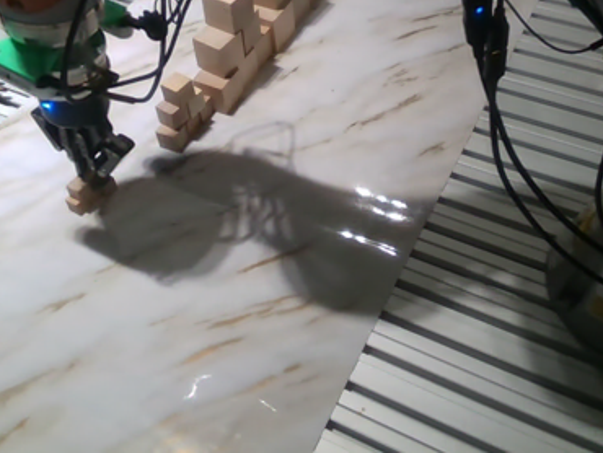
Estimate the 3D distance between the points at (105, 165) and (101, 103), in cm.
8.6
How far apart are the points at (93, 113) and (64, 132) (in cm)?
6.5
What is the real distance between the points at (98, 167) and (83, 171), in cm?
6.0
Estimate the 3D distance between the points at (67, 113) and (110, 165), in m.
0.091
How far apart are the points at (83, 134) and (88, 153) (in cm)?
2.8
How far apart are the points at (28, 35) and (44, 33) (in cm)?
1.6
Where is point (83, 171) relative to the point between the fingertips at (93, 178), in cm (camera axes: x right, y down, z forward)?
-1.2, -0.8, 0.0
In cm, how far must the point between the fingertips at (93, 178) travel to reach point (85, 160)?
2.5
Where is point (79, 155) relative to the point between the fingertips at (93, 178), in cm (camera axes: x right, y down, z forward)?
-1.1, -2.9, -2.4
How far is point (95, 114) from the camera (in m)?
0.831
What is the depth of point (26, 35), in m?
0.717
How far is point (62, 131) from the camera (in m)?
0.867
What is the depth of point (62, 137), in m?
0.883
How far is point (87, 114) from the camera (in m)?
0.822
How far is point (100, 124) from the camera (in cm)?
84.5
